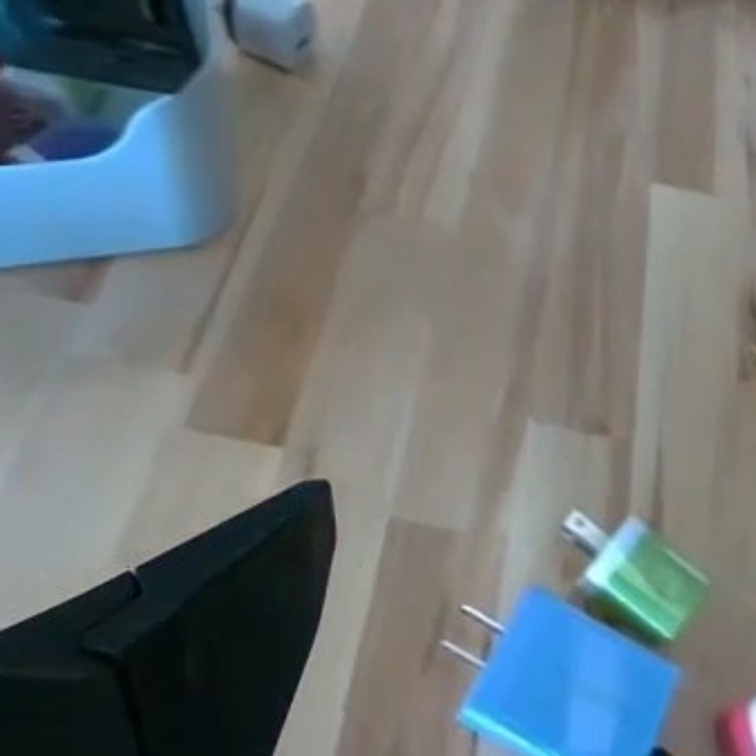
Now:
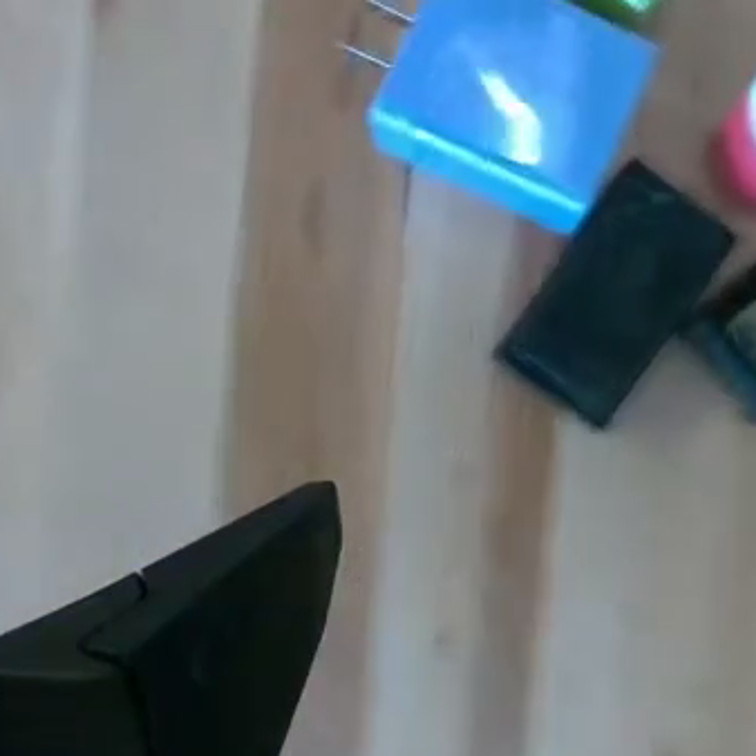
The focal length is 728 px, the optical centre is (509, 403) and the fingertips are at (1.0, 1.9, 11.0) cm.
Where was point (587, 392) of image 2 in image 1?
out of view
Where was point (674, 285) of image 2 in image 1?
out of view
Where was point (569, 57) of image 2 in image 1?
[615, 676]
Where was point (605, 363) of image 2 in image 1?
out of view
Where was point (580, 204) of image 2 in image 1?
out of view
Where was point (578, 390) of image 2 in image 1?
out of view
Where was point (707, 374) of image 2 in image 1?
out of view
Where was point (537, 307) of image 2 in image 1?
out of view
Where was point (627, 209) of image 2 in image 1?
out of view
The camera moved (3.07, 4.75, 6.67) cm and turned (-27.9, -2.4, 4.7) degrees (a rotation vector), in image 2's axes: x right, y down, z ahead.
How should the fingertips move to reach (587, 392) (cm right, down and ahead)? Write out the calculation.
Match in image 1: out of view, so can't triangulate
Estimated depth ≈ 17.7 cm
Right of the camera = (x − centre x) × depth / focal length = (587 − 509) × 17.7 / 728 = 1.9 cm
Down from the camera = (y − centre y) × depth / focal length = (392 − 403) × 17.7 / 728 = -0.3 cm
From the fingertips = (right, down, depth) − fingertips = (1.9, -0.3, 17.7) − (1.0, 1.9, 11.0) = (0.9, -2.2, 6.7) cm
Between the fingers? no
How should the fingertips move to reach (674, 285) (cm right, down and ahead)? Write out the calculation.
Match in image 1: out of view, so can't triangulate
Estimated depth ≈ 17.9 cm
Right of the camera = (x − centre x) × depth / focal length = (674 − 509) × 17.9 / 728 = 4.1 cm
Down from the camera = (y − centre y) × depth / focal length = (285 − 403) × 17.9 / 728 = -2.9 cm
From the fingertips = (right, down, depth) − fingertips = (4.1, -2.9, 17.9) − (1.0, 1.9, 11.0) = (3.1, -4.8, 6.9) cm
Between the fingers? no
